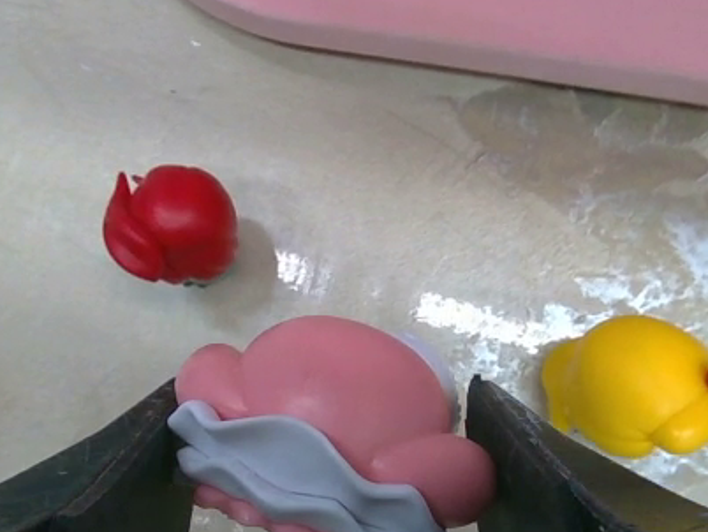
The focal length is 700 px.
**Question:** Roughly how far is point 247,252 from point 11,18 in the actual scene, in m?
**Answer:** 0.127 metres.

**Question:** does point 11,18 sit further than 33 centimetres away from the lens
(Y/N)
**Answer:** N.

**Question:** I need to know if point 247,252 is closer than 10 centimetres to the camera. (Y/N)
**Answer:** N.

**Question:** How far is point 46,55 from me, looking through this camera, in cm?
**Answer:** 25.3 centimetres.

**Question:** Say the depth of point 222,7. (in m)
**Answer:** 0.228 metres.

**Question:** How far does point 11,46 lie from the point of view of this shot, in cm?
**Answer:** 25.4 centimetres.

